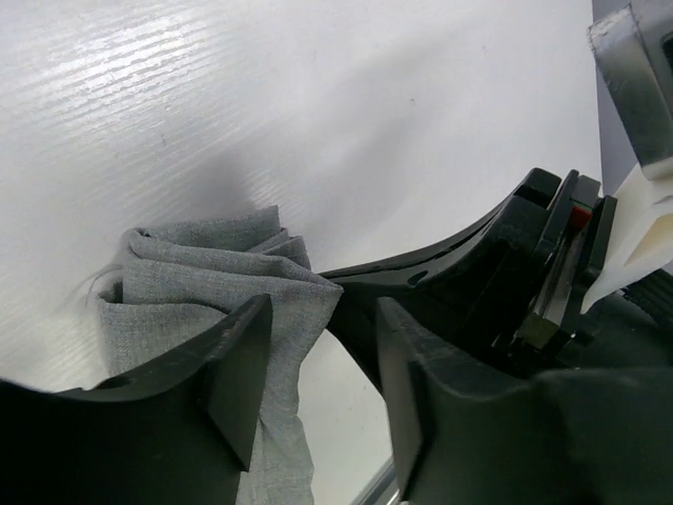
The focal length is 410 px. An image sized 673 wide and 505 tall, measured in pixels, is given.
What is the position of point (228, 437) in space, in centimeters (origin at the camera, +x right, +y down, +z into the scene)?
(-2.5, 4.1, 9.4)

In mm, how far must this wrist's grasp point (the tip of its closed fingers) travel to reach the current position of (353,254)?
120

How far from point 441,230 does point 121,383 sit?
0.277 metres

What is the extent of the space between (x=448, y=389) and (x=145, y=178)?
6.51 inches

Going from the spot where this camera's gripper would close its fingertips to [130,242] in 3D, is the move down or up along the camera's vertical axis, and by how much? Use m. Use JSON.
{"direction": "up", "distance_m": 0.023}

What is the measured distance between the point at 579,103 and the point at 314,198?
1.164ft

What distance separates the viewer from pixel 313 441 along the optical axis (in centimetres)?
27.4

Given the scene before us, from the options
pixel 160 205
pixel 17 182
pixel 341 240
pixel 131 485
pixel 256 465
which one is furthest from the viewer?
pixel 341 240

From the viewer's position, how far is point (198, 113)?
0.190 metres

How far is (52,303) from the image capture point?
6.58 inches

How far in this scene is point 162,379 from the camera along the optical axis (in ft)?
0.246

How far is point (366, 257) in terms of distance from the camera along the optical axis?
0.274 meters

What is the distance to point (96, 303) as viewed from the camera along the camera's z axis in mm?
173

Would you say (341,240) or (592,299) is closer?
(592,299)

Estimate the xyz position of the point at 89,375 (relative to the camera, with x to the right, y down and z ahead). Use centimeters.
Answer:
(-11.1, 5.2, 18.1)

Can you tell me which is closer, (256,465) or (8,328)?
(8,328)

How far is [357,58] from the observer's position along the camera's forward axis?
0.791ft

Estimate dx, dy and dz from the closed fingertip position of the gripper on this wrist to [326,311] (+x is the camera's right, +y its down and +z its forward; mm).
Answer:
(0, 7, 30)

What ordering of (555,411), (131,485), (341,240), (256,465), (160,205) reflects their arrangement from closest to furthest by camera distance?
(555,411), (131,485), (160,205), (256,465), (341,240)

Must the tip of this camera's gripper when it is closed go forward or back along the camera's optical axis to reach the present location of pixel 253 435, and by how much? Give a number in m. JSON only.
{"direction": "back", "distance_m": 0.028}

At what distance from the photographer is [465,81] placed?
1.006ft

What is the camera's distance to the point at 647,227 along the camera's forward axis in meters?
0.098

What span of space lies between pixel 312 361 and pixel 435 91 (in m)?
0.204

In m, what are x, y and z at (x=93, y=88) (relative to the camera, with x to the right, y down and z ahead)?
(-0.099, -0.068, 0.163)

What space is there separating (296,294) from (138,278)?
2.57 inches

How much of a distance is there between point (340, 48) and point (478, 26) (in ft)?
0.456

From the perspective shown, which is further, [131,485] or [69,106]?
[69,106]
